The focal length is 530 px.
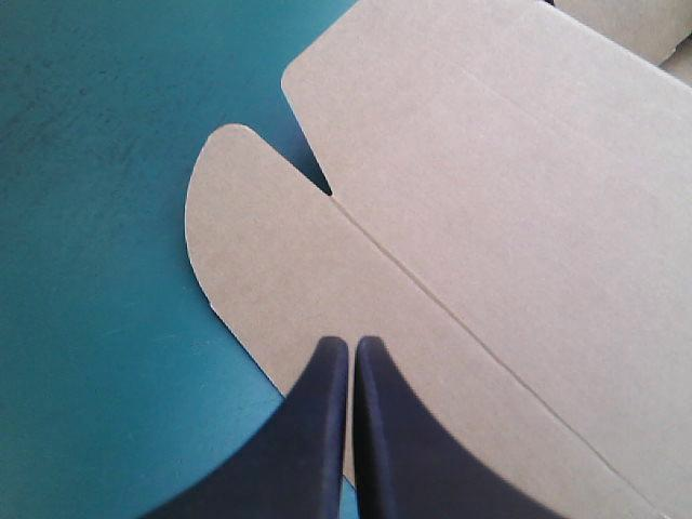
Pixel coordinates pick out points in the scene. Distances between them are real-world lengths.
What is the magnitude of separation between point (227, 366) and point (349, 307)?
0.078 meters

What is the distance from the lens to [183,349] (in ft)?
1.033

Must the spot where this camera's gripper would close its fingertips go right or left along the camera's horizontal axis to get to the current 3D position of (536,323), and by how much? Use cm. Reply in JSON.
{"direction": "right", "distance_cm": 10.0}

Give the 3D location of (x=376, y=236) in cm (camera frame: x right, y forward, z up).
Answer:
(2.0, 32.3, -0.1)

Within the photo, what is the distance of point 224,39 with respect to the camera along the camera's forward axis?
46.5 cm

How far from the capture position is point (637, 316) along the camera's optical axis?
272 mm

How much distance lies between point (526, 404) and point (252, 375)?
5.86 inches

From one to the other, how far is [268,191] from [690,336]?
0.248 metres

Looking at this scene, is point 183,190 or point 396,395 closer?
point 396,395

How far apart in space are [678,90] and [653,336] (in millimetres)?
139

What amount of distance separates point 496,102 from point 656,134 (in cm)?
8.8

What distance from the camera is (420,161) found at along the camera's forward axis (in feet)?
1.080

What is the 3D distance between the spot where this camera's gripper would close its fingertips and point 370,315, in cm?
19.2

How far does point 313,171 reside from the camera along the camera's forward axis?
39.1 centimetres

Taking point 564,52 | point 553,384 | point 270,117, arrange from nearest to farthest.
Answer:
point 553,384 → point 564,52 → point 270,117

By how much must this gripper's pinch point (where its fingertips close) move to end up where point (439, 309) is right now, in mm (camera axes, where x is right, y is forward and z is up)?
(52, 177, -10)

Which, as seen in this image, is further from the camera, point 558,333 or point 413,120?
point 413,120

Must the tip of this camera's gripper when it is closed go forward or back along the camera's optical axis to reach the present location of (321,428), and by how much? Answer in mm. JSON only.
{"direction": "back", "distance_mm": 41}

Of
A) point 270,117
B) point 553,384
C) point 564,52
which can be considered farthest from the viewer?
point 270,117

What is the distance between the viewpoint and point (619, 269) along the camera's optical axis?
281 millimetres

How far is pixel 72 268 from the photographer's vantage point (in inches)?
13.47

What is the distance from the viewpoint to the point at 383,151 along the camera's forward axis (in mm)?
338

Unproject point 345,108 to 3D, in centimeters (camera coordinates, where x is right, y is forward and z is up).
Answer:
(0.1, 35.4, 8.3)

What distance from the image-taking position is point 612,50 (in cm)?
31.7

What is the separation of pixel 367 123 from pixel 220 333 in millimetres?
161

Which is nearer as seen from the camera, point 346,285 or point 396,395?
point 396,395

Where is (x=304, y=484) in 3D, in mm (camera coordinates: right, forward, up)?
(-5, 66, -31)
